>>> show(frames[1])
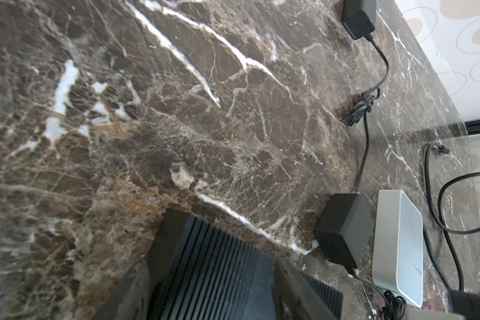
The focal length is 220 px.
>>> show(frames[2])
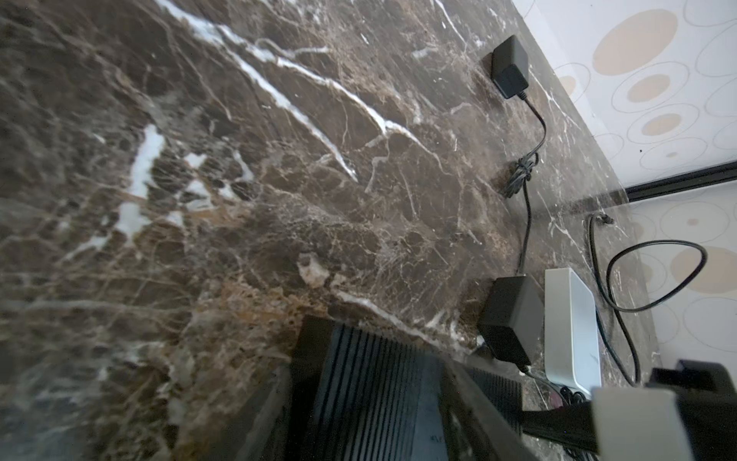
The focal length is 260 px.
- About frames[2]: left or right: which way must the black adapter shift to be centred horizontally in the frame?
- Left
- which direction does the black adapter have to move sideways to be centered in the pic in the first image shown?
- Left
